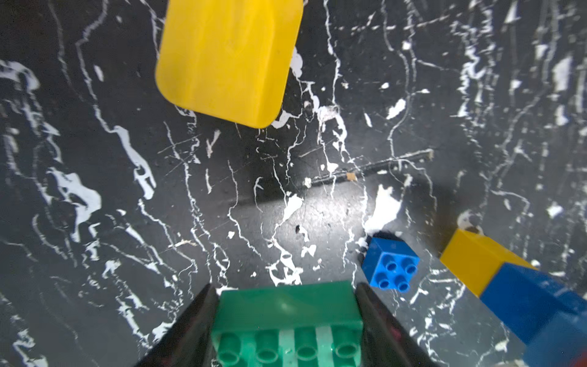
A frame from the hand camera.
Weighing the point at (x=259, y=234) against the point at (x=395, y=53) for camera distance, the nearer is the point at (x=395, y=53).
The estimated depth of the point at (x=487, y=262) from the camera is 5.8 inches.
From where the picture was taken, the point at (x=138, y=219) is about 6.3 inches away.
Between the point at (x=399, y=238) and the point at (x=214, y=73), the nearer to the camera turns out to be the point at (x=214, y=73).
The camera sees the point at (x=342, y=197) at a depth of 6.3 inches.
